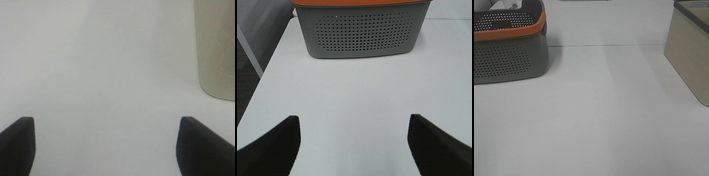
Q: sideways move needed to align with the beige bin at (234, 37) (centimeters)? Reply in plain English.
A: Best guess: 13.6 cm right.
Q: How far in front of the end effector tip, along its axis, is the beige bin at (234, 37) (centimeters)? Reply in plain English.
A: I'd say 15.7 cm.
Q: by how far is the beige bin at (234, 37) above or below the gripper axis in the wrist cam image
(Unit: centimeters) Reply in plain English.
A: Jog 0.7 cm up.
